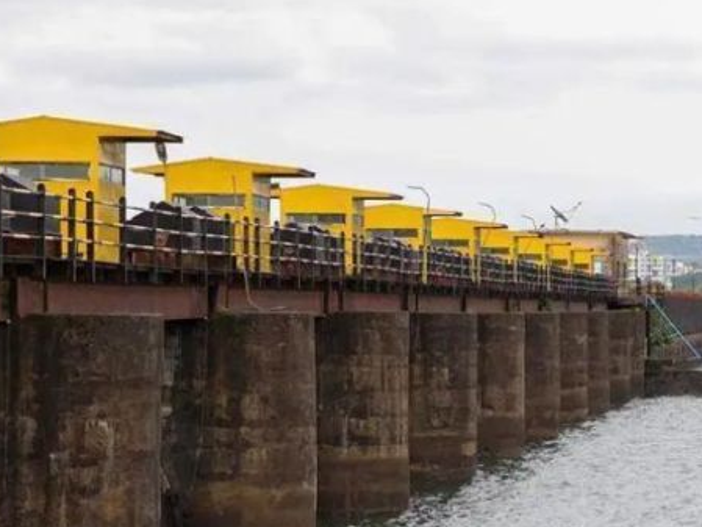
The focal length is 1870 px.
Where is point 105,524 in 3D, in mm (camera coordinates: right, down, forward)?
(-3548, 3775, 27080)

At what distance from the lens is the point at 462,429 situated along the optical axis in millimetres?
53852

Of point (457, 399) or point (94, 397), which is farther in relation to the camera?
point (457, 399)

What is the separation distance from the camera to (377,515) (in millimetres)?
44345

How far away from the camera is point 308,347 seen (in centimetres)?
3673

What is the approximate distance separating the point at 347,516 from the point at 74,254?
54.2 feet

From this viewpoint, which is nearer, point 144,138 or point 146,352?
point 146,352

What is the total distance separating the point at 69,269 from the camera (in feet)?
95.0

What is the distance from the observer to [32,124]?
37932 mm

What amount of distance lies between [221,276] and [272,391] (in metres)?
2.66

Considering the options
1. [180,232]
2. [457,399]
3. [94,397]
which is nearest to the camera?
[94,397]

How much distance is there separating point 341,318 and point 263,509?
9825mm

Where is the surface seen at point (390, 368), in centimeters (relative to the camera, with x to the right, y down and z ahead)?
(93, 250, 4468)

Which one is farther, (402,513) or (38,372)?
(402,513)

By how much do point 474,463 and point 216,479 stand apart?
21.5m

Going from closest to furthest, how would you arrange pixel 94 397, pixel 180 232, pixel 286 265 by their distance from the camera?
pixel 94 397 < pixel 180 232 < pixel 286 265

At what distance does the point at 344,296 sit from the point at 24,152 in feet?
39.3

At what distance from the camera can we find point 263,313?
36.4 meters

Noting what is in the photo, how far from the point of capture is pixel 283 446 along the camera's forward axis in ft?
117

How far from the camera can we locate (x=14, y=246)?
2972 centimetres

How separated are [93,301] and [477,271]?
152 ft

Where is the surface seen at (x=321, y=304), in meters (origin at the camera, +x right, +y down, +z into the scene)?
(-0.71, 0.98, 45.19)

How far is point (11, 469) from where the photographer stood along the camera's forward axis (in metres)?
27.1
